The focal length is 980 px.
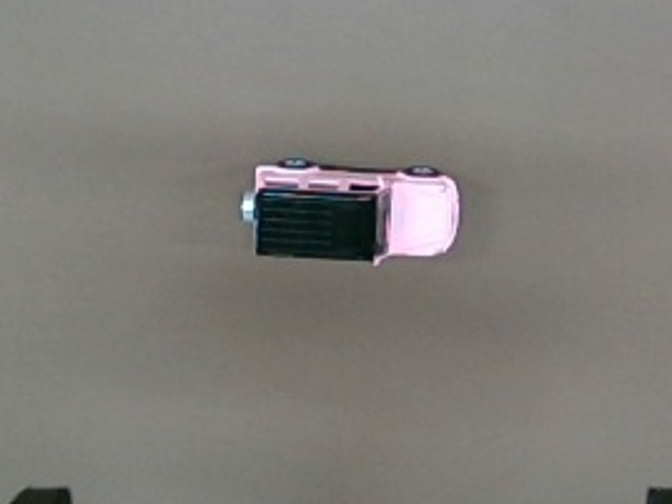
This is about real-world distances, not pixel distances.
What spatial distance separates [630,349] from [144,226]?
33.0 cm

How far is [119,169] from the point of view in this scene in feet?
2.065

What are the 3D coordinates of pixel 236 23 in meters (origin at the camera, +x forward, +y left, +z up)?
(0.593, 0.060, 0.140)

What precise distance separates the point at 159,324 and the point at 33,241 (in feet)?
0.317

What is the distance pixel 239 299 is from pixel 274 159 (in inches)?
3.87

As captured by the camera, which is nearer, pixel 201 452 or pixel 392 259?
pixel 392 259

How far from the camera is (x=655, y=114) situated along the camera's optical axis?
59.3 cm

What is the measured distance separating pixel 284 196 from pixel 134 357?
0.569 ft

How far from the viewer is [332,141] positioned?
614 mm

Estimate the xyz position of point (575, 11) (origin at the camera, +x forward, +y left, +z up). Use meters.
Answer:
(0.575, -0.147, 0.147)

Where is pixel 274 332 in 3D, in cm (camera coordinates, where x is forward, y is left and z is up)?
(66.0, 3.9, -5.2)

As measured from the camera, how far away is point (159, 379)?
67.7 cm

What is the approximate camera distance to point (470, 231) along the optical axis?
627mm

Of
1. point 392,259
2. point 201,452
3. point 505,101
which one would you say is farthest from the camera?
point 201,452

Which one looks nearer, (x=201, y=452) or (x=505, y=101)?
(x=505, y=101)

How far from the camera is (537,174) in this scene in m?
0.612

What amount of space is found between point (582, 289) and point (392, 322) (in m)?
0.127

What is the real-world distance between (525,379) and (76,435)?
30.7 cm

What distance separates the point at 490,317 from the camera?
64.6 centimetres

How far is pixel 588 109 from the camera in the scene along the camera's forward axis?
1.951 feet

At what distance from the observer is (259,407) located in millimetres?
679

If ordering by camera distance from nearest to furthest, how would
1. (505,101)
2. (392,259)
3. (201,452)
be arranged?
(505,101), (392,259), (201,452)
